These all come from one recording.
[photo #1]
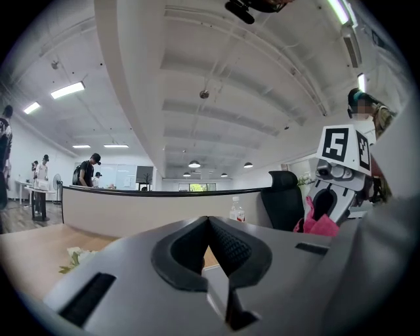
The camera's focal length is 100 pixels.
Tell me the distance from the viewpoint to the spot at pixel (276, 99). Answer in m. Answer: It's 2.46 m away.
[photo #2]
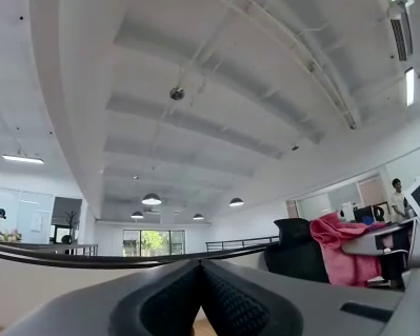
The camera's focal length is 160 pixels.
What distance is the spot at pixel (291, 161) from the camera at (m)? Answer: Maybe 5.12 m.
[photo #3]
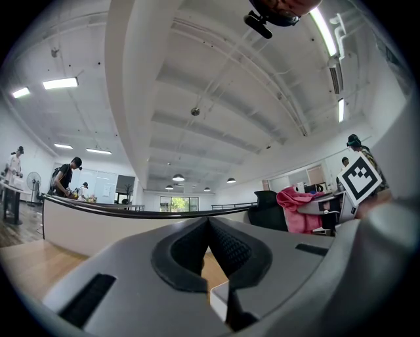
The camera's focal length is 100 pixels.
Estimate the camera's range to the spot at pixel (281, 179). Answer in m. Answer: The depth is 4.83 m.
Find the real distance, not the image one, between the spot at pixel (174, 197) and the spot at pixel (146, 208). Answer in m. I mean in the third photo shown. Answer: 1.80 m
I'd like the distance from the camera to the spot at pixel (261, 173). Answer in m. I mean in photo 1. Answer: I'd say 5.29 m.
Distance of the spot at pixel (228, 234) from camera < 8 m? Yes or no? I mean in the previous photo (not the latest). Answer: Yes
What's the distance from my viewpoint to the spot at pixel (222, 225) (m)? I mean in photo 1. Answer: 0.09 m.
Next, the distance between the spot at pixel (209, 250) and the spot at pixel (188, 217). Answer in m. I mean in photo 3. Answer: Around 0.26 m, point to point.
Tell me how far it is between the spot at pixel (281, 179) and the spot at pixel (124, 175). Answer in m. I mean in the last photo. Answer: It's about 8.11 m.
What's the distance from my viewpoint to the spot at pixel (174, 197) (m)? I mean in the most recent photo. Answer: About 5.81 m from the camera.
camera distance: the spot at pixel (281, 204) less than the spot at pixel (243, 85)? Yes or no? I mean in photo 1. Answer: Yes
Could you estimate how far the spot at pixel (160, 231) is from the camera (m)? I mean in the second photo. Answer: Estimated at 5.75 m.
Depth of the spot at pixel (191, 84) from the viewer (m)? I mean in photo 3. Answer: It's about 1.94 m away.
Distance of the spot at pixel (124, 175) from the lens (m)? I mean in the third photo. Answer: Close to 3.78 m.
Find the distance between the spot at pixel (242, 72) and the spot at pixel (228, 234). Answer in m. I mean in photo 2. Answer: Close to 5.56 m.
